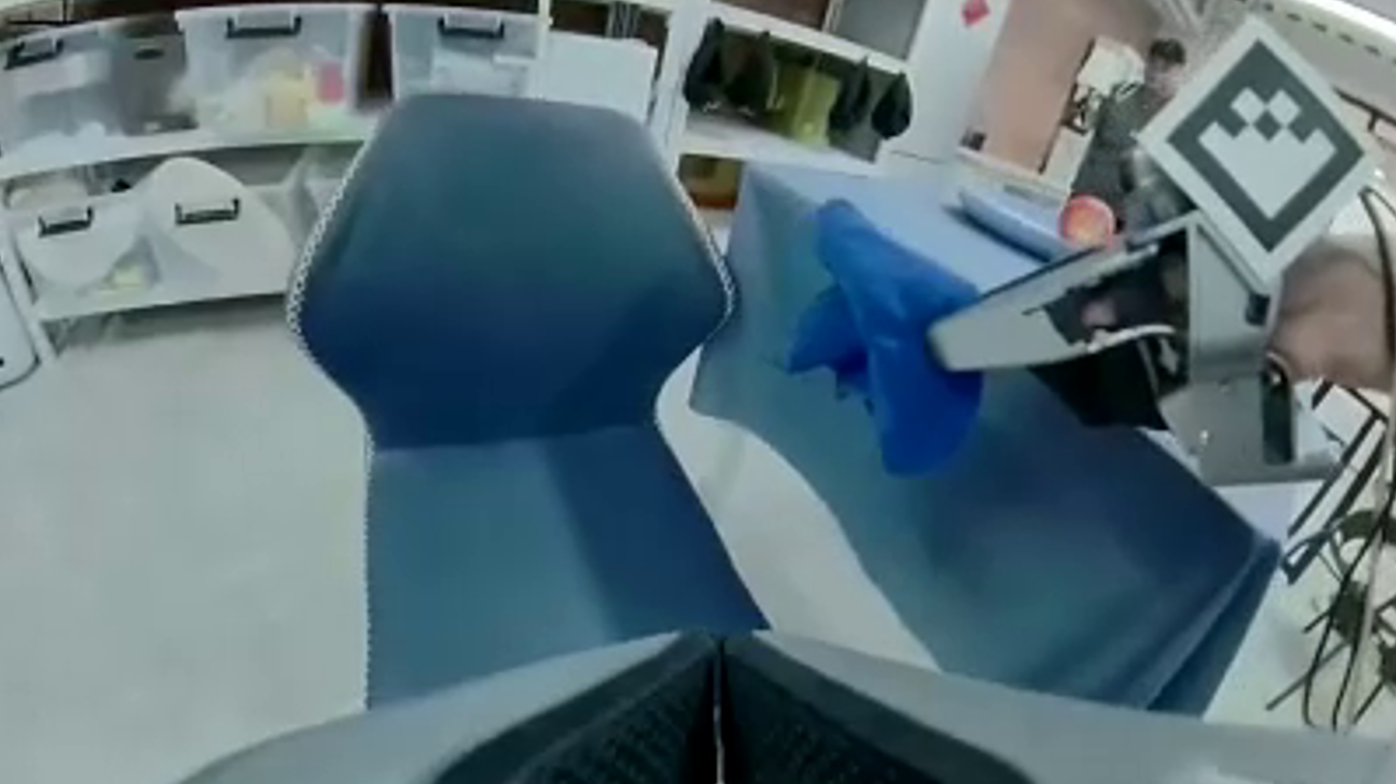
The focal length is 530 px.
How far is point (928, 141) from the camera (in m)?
2.489
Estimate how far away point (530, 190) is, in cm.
54.1
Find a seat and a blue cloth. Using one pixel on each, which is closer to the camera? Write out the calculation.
Seat: pixel (509, 278), depth ≈ 55.2 cm
Blue cloth: pixel (865, 330), depth ≈ 25.6 cm
Depths: 25.6 < 55.2
Answer: blue cloth
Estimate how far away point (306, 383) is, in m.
1.223
